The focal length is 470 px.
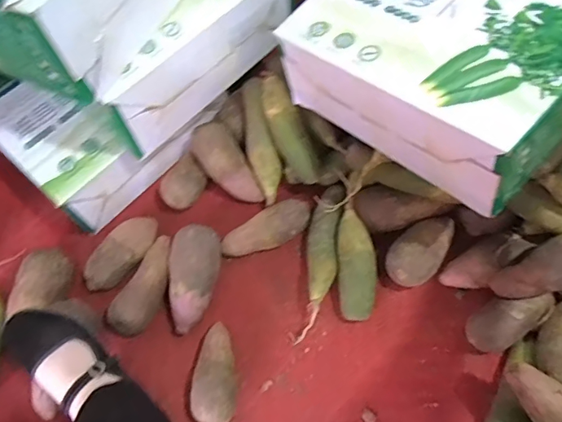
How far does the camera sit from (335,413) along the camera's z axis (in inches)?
27.70

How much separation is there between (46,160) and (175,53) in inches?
10.92

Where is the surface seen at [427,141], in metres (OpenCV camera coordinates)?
(0.175, -0.083, 0.562)

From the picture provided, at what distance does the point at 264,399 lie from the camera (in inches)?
28.02

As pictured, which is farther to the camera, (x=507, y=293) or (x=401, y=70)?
(x=507, y=293)

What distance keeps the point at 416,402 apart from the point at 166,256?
0.451 metres

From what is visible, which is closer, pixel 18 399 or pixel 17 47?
pixel 17 47

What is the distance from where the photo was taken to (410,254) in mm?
721

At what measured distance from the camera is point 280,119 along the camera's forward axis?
75.4 cm

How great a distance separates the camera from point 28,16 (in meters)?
0.484

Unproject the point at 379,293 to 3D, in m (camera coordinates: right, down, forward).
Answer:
(0.160, 0.135, 0.770)

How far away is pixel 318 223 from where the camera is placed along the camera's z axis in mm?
766

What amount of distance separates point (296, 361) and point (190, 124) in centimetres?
44.6

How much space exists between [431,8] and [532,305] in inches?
17.10

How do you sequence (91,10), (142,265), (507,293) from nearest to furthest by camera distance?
(91,10) < (507,293) < (142,265)

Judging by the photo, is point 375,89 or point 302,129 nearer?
point 375,89

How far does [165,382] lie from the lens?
710 millimetres

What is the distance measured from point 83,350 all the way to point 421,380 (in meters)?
0.495

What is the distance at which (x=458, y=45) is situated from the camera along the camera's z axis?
55.4cm

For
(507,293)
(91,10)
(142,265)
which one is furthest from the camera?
(142,265)

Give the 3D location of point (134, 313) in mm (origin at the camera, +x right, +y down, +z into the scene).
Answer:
(-220, 154, 709)

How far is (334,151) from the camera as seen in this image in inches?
31.51

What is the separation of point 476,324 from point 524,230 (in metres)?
0.163
